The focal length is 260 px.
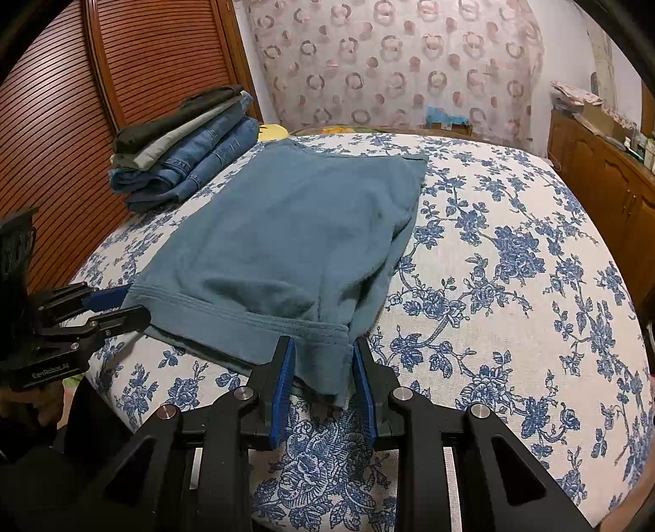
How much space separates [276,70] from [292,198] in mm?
2189

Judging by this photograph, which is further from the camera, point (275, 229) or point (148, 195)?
point (148, 195)

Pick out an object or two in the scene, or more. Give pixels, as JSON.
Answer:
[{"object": "slatted wooden door", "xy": [72, 118]}]

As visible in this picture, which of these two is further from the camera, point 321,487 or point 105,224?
point 105,224

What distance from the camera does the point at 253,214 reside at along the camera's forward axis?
23.8 cm

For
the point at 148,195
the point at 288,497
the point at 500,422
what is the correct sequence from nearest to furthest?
the point at 500,422, the point at 288,497, the point at 148,195

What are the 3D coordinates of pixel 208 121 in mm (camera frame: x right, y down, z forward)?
(-187, -231, 343)

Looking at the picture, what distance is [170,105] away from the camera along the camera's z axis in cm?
75.0

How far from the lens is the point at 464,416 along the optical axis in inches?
2.56

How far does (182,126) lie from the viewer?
302 mm

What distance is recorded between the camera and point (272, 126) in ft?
3.907

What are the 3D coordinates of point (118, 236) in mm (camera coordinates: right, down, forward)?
(-323, -51, 313)

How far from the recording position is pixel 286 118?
2045mm

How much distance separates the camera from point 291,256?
188 millimetres

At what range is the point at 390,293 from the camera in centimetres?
15.9

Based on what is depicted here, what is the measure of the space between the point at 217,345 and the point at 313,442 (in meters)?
0.081

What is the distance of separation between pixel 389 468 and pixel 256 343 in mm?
97

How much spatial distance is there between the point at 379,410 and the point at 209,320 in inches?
5.04
